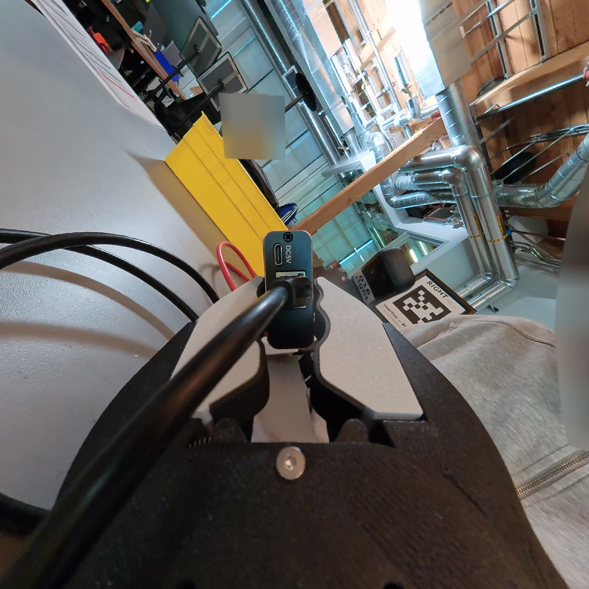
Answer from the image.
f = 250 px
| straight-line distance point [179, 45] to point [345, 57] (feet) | 11 |
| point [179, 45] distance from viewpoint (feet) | 15 |
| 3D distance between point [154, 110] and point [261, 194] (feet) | 12 |
